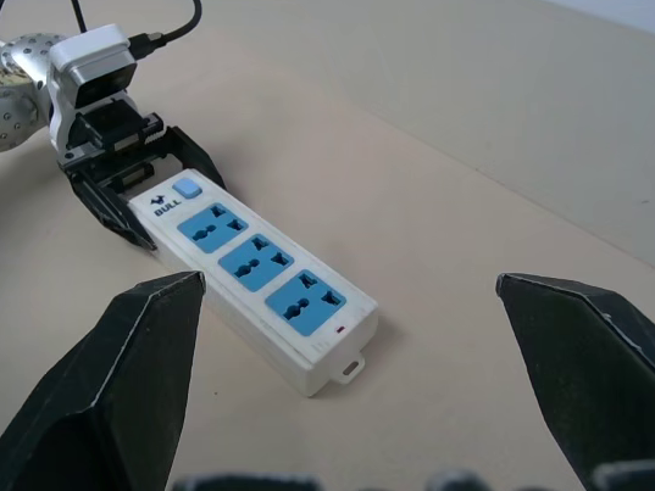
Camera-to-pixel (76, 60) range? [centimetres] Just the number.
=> 27.3
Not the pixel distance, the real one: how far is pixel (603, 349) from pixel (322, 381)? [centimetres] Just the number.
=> 20.3
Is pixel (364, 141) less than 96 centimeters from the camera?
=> yep
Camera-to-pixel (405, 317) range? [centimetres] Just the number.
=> 29.7
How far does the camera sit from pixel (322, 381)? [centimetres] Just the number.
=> 26.0
